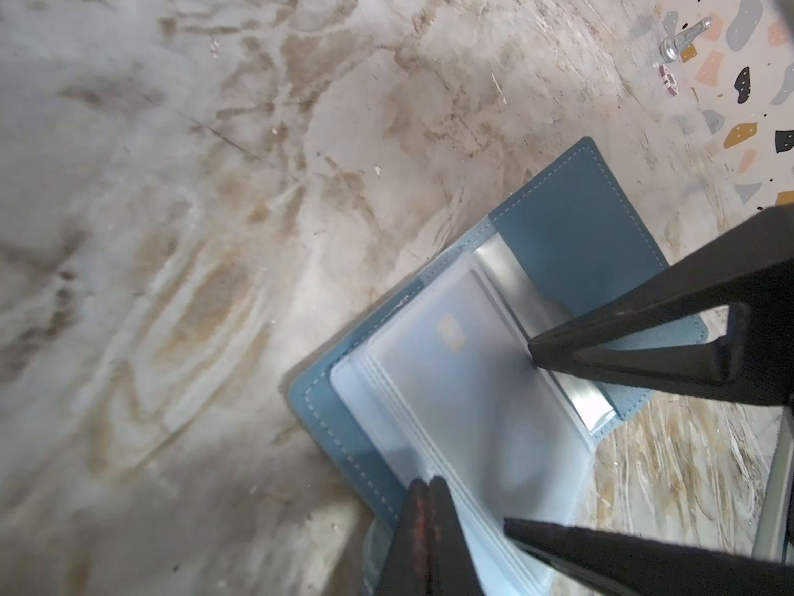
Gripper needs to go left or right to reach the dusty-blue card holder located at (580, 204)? Right.
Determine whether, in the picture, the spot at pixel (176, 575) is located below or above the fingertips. Below.
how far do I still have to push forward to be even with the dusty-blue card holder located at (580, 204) 3.3in.
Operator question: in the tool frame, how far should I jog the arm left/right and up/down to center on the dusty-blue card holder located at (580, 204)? 2.5in to the right; 2.2in up.
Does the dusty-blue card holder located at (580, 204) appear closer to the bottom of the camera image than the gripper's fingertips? No.
